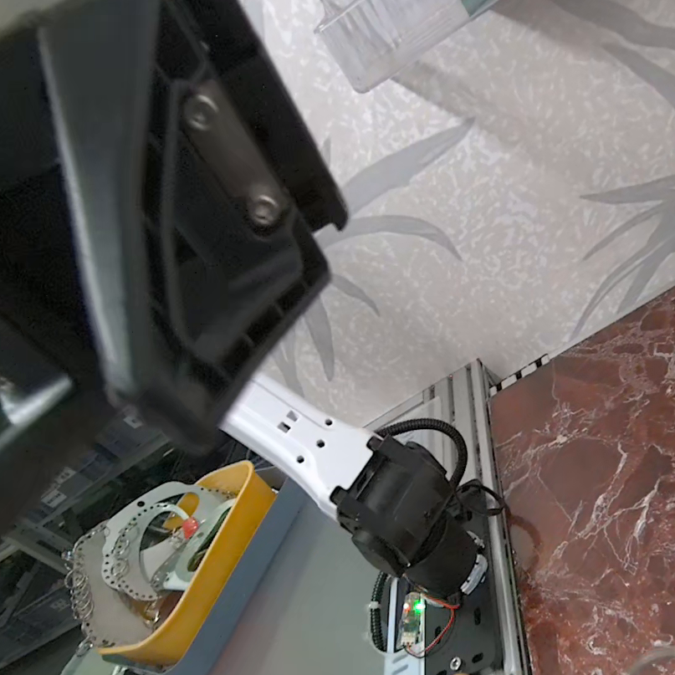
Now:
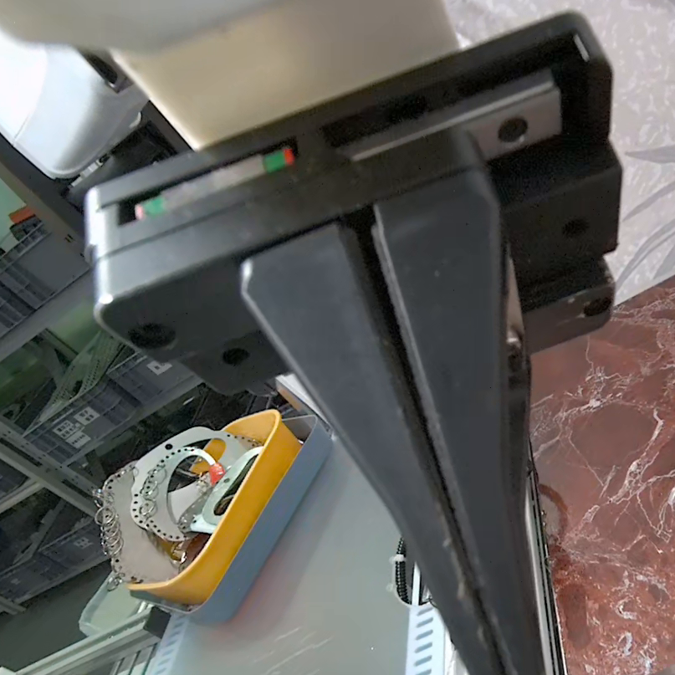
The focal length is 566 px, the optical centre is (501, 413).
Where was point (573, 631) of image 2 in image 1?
[545, 670]
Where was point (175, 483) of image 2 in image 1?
[147, 541]
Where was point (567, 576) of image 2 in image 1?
[539, 615]
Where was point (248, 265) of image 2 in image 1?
moved
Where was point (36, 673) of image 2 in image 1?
out of view
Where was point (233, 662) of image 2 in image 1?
out of view
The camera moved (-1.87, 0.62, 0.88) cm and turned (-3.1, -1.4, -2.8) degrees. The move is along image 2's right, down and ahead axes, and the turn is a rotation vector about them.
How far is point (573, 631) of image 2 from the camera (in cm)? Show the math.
Same point in image 1: (545, 670)
Lens distortion: small, but non-square pixels can throw off triangulation
Estimated depth ≈ 42.5 cm
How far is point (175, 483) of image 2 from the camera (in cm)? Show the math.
Same point in image 1: (147, 541)
Lens distortion: small, but non-square pixels can throw off triangulation
Estimated depth ≈ 74.8 cm
